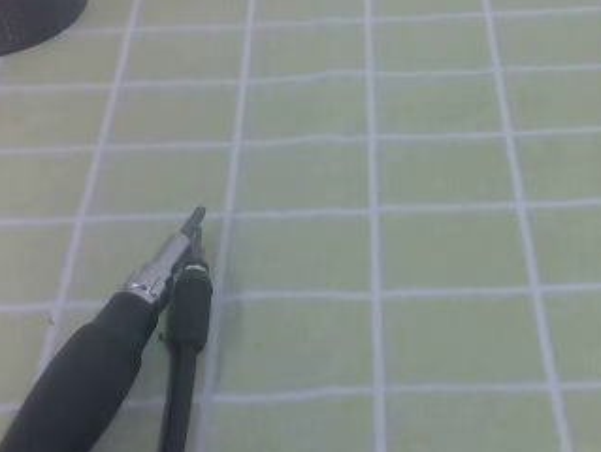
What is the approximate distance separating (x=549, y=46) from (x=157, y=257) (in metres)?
0.19

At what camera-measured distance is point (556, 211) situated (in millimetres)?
372

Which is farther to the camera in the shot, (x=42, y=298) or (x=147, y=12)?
(x=147, y=12)

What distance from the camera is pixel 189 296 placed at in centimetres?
33.9

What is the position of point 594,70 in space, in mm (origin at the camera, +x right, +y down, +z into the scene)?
(113, -60, 435)

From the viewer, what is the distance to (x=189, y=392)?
1.037 feet

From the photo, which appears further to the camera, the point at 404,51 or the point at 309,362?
the point at 404,51

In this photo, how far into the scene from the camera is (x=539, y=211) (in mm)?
373

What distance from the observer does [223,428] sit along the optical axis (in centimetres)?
31.0

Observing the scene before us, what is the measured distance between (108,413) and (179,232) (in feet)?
0.25

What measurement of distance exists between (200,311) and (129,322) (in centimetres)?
2.2

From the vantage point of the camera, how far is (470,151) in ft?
1.32

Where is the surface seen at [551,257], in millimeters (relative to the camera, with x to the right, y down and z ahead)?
(79, 10, 355)

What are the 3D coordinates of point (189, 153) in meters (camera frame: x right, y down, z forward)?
(-0.040, -0.026, 0.410)

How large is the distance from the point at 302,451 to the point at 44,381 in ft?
0.23

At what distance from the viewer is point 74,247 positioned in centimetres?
37.4

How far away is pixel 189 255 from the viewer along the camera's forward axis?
355 mm

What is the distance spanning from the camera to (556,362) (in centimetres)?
32.1

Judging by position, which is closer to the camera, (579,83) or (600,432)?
(600,432)

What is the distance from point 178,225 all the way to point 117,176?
0.118ft

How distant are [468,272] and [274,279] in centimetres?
6.1
